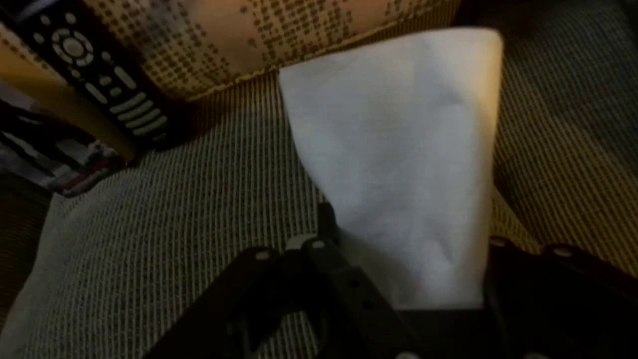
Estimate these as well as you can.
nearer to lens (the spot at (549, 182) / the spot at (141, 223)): The spot at (141, 223).
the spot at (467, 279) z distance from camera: 12.0 cm.
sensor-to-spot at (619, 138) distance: 34.7 cm.
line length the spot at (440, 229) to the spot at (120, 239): 27.6 cm.
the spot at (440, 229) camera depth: 12.4 cm.
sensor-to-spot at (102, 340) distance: 26.5 cm.
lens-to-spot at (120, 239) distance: 30.4 cm.
